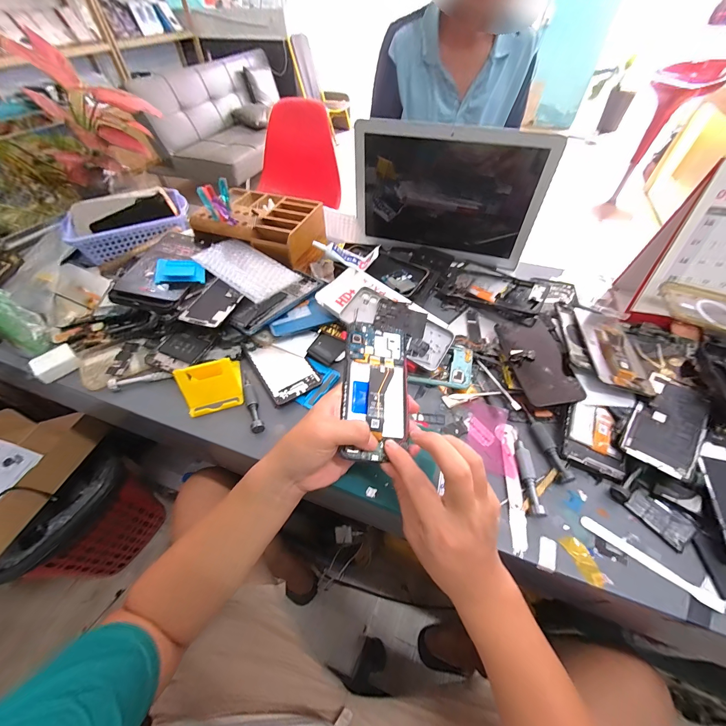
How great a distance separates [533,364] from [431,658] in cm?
80.9

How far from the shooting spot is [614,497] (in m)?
0.345

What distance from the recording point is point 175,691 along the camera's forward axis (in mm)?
409

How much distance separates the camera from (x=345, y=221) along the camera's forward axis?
2.045ft

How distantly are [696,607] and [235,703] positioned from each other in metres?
0.541

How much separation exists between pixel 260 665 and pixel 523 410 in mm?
511

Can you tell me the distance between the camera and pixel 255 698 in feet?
1.378

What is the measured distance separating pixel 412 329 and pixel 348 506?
25.8cm

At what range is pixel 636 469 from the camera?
35.4 cm

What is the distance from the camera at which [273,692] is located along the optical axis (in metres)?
0.426

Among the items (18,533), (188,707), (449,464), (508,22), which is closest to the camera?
(449,464)

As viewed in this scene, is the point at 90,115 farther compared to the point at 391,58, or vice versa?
the point at 391,58

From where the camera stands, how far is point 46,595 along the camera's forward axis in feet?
3.036

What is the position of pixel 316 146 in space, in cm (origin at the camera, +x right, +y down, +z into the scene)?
(-20.9, -97.2, 140.4)

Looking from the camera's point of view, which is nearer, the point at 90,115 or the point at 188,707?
the point at 188,707

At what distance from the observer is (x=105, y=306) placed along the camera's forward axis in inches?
20.28

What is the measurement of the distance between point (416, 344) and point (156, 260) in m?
0.445

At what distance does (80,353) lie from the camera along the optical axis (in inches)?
19.05

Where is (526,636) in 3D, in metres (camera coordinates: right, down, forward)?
(0.145, 0.243, 0.278)

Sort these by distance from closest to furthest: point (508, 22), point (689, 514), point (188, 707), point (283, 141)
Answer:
1. point (689, 514)
2. point (188, 707)
3. point (508, 22)
4. point (283, 141)

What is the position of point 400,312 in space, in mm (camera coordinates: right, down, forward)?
(57, -77, 478)

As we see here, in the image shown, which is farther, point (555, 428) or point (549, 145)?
point (549, 145)

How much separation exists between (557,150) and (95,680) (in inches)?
30.38
